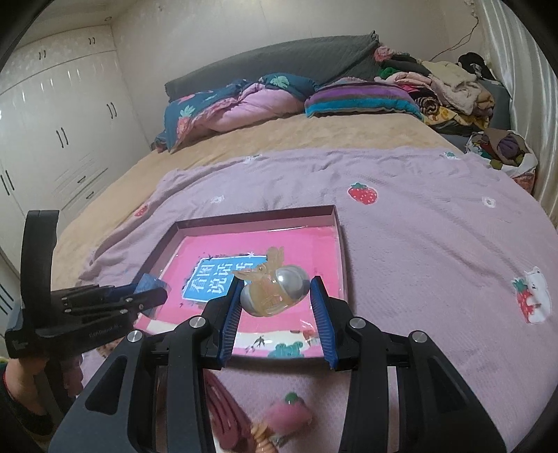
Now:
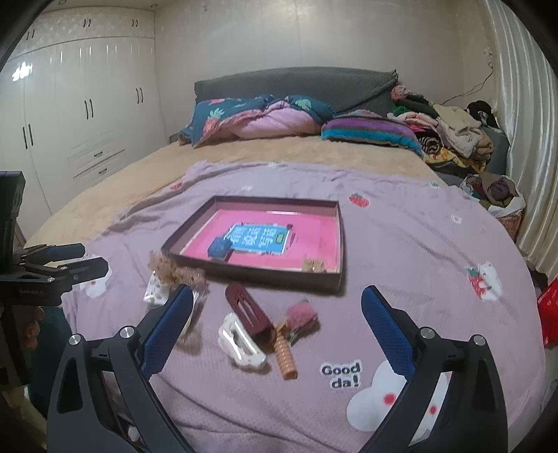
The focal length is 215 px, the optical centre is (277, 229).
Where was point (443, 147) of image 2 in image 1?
[441, 106]
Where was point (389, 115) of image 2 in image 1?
[377, 79]
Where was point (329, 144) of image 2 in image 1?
[315, 121]
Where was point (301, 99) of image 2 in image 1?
[277, 77]
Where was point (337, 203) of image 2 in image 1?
[332, 207]
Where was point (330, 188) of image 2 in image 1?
[322, 181]
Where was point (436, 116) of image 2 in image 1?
[427, 73]
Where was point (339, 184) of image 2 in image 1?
[334, 172]
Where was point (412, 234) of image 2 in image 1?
[441, 240]
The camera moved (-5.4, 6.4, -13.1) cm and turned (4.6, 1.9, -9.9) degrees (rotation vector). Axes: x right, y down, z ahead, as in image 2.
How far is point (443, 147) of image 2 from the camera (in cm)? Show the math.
Same point in image 1: (441, 106)
Lens distortion: too large to triangulate
Depth by eye ~ 119.6 cm
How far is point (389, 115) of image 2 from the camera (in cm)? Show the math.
Same point in image 1: (377, 79)
Lens distortion: too large to triangulate
Depth by eye ~ 161.1 cm
